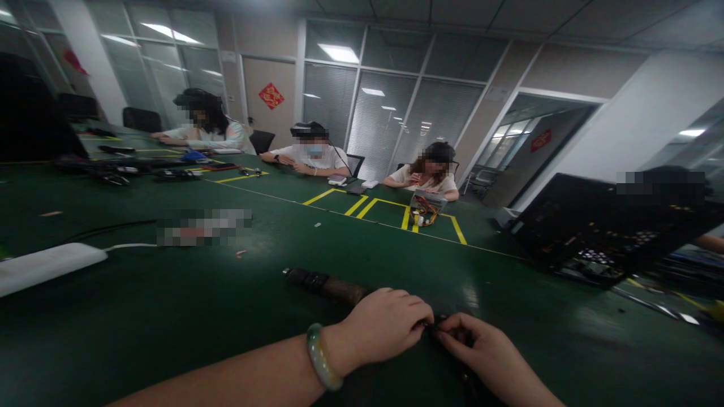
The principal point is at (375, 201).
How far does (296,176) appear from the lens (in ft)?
3.391

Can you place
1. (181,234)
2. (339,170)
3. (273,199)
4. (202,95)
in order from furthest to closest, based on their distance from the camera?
1. (202,95)
2. (339,170)
3. (273,199)
4. (181,234)

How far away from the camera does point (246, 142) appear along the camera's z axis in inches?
61.20

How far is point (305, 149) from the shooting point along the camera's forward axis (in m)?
1.201

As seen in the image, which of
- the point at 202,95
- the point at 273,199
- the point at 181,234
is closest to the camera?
the point at 181,234

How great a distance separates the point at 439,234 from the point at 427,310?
0.410 meters

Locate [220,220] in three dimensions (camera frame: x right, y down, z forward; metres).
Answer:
(-0.416, 0.067, 0.470)

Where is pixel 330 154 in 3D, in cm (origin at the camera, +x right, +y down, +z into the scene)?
(-31.1, -44.2, 122.7)

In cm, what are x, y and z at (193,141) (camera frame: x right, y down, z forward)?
(-130.5, -57.7, 125.5)

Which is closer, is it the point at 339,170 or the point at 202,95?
the point at 339,170

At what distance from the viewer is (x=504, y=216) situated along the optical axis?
0.841 metres

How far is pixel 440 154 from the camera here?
1085mm

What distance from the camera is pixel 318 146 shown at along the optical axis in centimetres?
119.2

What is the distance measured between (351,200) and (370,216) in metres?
0.178

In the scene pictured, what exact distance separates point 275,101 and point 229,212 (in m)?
3.401

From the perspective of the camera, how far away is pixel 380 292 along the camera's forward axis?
0.282m

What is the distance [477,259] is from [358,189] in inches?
26.69

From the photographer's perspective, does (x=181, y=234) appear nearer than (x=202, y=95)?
Yes

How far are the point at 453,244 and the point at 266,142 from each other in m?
2.107

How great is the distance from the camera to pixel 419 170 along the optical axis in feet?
3.931

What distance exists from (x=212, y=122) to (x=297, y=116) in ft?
5.759

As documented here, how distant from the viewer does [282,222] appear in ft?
1.740
